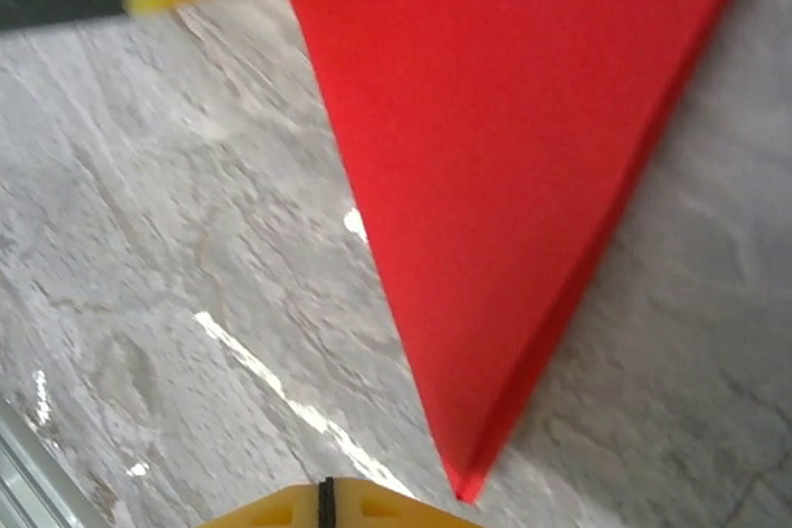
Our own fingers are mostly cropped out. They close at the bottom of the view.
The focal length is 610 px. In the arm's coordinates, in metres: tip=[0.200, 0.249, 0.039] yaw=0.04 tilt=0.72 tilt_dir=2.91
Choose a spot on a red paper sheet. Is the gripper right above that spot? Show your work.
Red paper sheet: pixel (503, 50)
Going straight down, the gripper lands at: (423, 437)
Offset right in the picture ~ 0.013 m
Offset up in the picture ~ 0.067 m
Picture right, in the arm's axes = (cos(yaw), sin(yaw)) = (cos(0.04), sin(0.04)) = (0.999, 0.040)
Picture up, in the arm's axes = (-sin(yaw), cos(yaw)) = (-0.040, 0.999)
Move = offset right * picture right + offset up * picture up = 0.013 * (0.999, 0.040) + 0.067 * (-0.040, 0.999) = (0.010, 0.067) m
New position = tip + move = (0.200, 0.249) + (0.010, 0.067) = (0.210, 0.316) m
Distance to move = sqrt(0.010**2 + 0.067**2) = 0.068 m
Lined up (within 0.02 m)? 0.068 >= 0.02, so no
